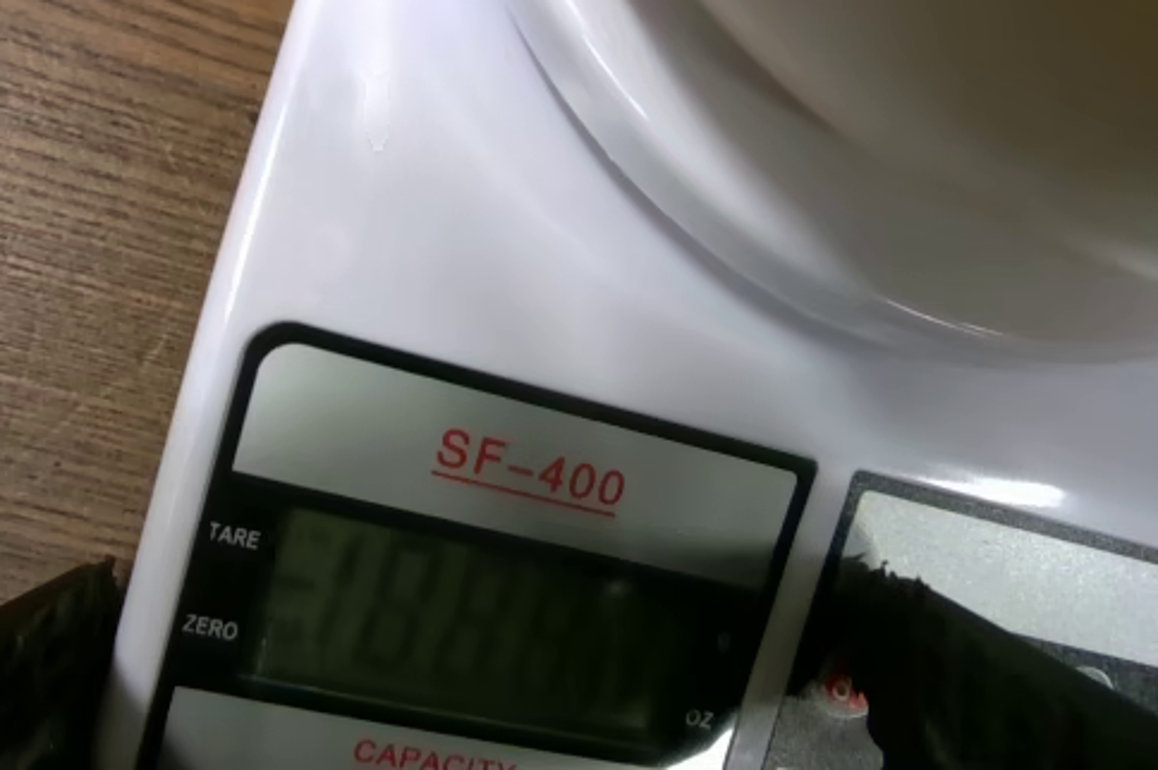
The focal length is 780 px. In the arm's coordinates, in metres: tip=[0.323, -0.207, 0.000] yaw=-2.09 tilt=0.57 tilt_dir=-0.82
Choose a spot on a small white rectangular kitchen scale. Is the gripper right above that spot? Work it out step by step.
Small white rectangular kitchen scale: pixel (534, 460)
Where the gripper would land: (498, 615)
Gap right in the image ≈ 0.002 m
Gap up in the image ≈ 0.020 m
Image right, in the arm's axes = (cos(yaw), sin(yaw)) = (cos(-2.09), sin(-2.09)) = (-0.496, -0.868)
Image up, in the arm's axes = (-sin(yaw), cos(yaw)) = (0.868, -0.496)
Move = gap right × image right + gap up × image up = 0.002 × (-0.496, -0.868) + 0.020 × (0.868, -0.496) = (0.016, -0.012) m
New position = tip + move = (0.323, -0.207) + (0.016, -0.012) = (0.339, -0.219) m
Length of the move = √(0.016² + (-0.012)²) = 0.02000 m
Lined up (within 0.02 m)? 0.02000 ≥ 0.02, so no
